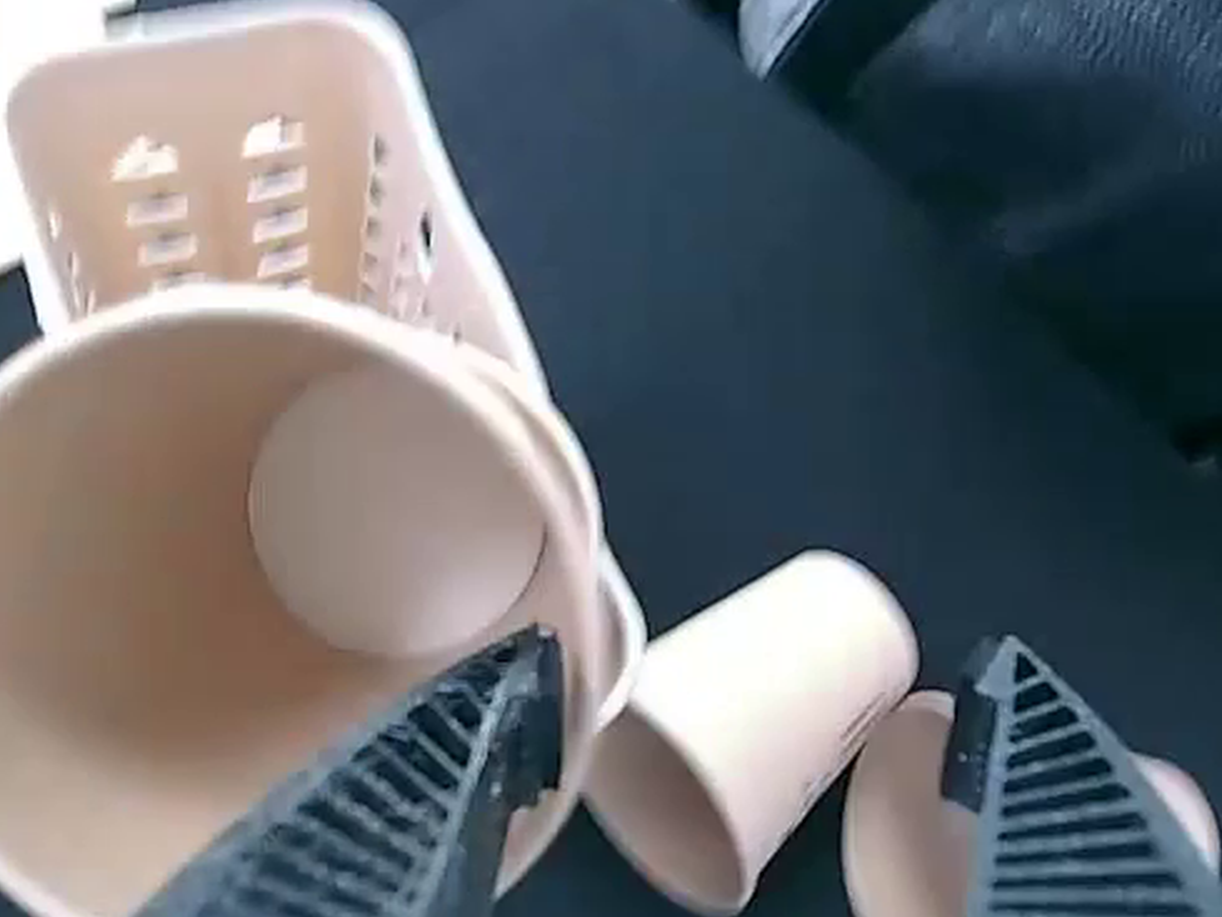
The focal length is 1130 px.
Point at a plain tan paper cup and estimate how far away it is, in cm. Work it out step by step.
Location: (760, 693)
Edges: (633, 860), (856, 565)
Apparent span = sqrt((856 - 633)^2 + (860 - 565)^2) = 370 px
True span: about 10.7 cm
Distance = focal length * true span / apparent span = 1130 * 10.7 / 370 = 32.7 cm
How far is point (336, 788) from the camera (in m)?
0.10
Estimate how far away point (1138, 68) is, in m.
0.47
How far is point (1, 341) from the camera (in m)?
0.34
